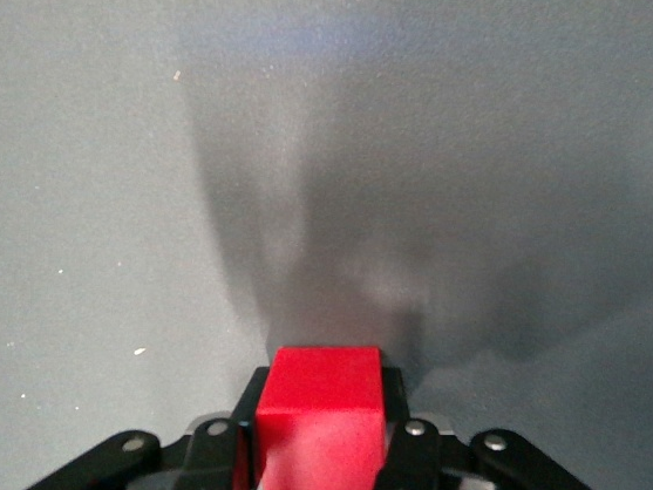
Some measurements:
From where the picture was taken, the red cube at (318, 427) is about 4.6 in away.
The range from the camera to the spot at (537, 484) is 3.6 in.
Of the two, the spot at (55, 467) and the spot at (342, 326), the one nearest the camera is the spot at (342, 326).
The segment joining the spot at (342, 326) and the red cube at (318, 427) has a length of 1.5 in.
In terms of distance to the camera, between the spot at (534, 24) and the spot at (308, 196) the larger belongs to the spot at (308, 196).
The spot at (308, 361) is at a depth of 5.6 in.
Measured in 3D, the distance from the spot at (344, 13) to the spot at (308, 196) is 2.0 in.
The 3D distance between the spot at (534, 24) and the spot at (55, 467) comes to 9.6 in.
